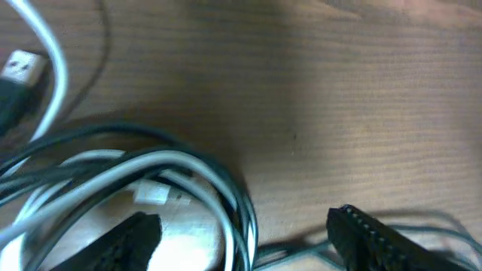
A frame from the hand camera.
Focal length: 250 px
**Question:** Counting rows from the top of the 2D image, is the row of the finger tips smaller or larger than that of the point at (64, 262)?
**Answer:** smaller

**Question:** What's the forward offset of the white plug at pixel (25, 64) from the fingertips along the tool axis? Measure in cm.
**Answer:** 3.2 cm

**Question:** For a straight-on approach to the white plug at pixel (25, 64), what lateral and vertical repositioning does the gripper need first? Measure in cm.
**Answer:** left: 8.9 cm, up: 5.5 cm

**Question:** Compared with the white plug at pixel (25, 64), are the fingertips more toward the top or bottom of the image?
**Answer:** bottom

